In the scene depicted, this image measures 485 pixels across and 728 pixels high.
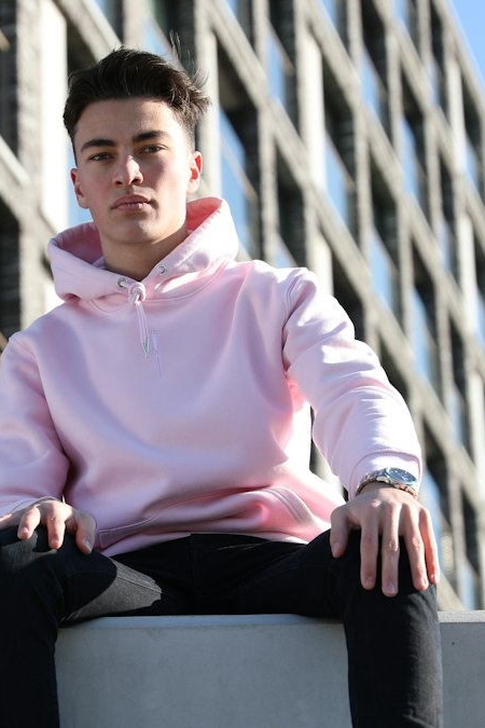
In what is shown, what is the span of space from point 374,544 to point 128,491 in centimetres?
77

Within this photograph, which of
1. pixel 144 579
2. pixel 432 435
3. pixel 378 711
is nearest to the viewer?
pixel 378 711

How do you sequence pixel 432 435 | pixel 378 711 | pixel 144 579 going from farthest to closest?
pixel 432 435 → pixel 144 579 → pixel 378 711

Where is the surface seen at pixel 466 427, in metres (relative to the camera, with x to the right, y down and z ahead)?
(3.95, 1.13, 36.91)

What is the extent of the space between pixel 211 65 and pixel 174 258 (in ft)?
73.1

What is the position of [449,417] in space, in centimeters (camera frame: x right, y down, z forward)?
(353, 92, 3549)

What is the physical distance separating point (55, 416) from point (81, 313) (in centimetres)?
26

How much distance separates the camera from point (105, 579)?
3.61 m

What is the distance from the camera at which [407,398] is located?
105ft

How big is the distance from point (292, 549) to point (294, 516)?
157 millimetres

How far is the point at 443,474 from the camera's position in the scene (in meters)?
34.3

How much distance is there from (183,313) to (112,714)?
1.00m

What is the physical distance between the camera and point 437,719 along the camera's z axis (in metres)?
3.23

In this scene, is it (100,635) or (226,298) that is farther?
(226,298)

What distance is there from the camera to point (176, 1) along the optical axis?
85.6ft

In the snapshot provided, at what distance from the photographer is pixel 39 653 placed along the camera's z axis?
11.0 feet

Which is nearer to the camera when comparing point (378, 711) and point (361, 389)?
point (378, 711)

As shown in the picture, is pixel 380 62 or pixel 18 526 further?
pixel 380 62

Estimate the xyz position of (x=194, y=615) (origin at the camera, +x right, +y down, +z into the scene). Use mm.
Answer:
(-85, 448, 3681)

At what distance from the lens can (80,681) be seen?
348cm

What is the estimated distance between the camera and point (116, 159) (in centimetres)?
433

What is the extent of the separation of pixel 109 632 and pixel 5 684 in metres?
0.27

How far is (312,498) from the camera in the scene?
4086mm
